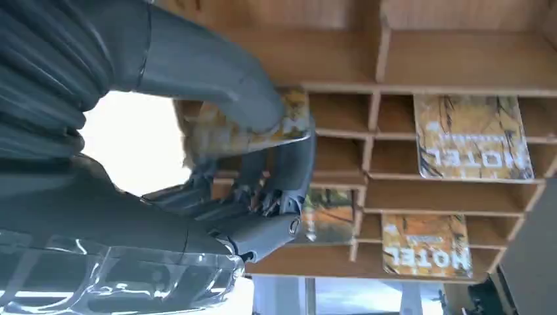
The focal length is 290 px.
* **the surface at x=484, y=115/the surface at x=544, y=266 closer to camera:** surface at x=484, y=115
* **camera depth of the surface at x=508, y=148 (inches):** 5.8
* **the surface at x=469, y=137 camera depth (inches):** 6.0
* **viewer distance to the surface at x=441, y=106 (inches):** 6.3
